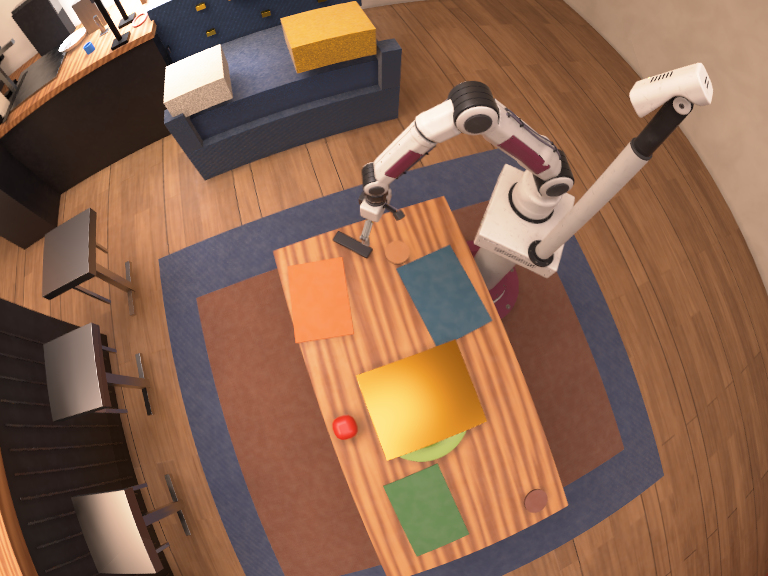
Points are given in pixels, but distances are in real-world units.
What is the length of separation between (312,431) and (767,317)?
3.70 m

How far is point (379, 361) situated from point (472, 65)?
2466mm

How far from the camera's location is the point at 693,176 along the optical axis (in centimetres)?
226.8

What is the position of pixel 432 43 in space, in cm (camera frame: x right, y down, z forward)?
(40.7, -205.3, 258.3)

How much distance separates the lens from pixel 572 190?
7.096ft

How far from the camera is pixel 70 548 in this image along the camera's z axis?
87.6 cm

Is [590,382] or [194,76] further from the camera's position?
[590,382]

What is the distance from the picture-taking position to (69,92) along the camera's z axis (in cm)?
149.7

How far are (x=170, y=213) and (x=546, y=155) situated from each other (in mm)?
2226

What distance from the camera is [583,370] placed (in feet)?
5.92

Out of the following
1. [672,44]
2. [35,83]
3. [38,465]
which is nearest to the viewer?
[38,465]

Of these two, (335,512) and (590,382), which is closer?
(335,512)

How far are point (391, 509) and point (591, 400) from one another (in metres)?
1.28

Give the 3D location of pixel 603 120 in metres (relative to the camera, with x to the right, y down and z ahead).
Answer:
(1.779, -1.357, 2.381)

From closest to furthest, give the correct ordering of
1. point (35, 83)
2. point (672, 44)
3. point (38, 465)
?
point (38, 465) < point (35, 83) < point (672, 44)

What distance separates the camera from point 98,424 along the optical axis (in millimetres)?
1485

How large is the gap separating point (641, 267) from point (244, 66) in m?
2.84

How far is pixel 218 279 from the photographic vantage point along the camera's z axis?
76.89 inches

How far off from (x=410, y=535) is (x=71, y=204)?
3.23 m

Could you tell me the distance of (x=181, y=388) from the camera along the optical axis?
1.77m

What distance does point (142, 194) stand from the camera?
214.7 centimetres

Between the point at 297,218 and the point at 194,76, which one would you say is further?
the point at 297,218

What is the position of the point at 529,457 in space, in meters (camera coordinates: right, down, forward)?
(0.568, 0.662, 1.248)
